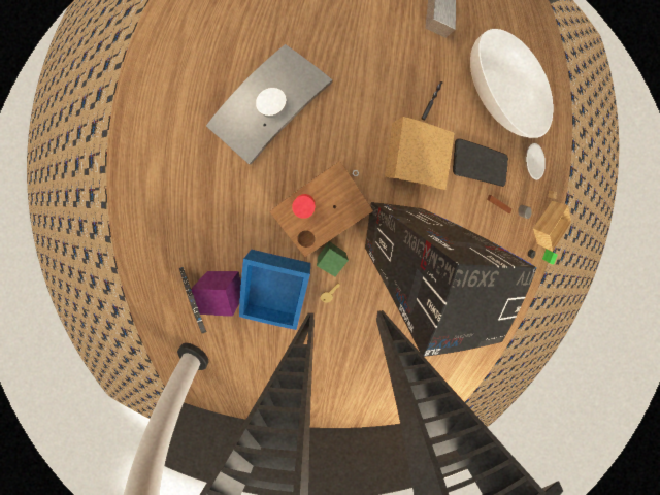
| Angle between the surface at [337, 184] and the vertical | 90 deg |
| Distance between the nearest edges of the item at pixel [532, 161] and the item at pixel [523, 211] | 0.064 metres |
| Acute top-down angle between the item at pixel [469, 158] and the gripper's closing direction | 4 deg |
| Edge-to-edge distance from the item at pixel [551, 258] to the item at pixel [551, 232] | 0.052 metres |
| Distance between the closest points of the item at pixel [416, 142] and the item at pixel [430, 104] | 0.019 metres |
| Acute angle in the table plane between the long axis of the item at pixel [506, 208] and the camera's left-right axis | 17 deg |
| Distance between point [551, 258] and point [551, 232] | 0.123 metres |
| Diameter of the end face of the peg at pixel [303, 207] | 0.030 metres |
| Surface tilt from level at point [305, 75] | 0 deg |
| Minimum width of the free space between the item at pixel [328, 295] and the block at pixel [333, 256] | 0.033 metres |
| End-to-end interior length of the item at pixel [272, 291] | 0.103 metres |
